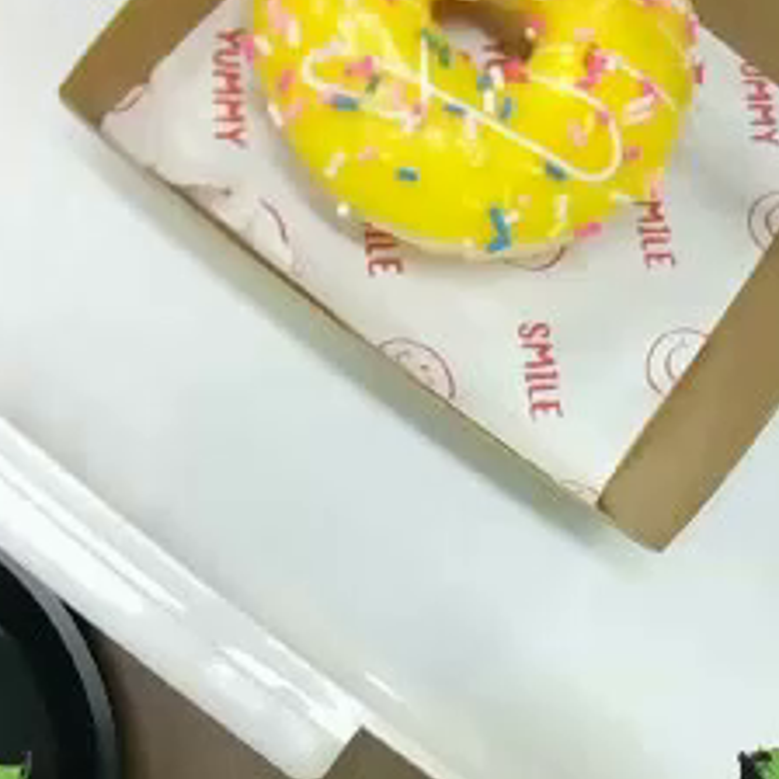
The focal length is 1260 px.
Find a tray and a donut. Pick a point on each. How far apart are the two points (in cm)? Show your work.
Tray: at (318, 568), depth ≈ 24.3 cm
Donut: at (471, 154), depth ≈ 23.0 cm
Difference in the image plane ≈ 8.4 cm
Depth difference = 24.3 - 23.0 = 1.3 cm
Total distance = √(difference in the image plane² + depth difference²) = √(8.4² + 1.3²) = 8.5 cm
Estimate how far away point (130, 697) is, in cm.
23.7
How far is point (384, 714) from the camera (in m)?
0.24
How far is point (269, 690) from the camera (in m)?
0.22
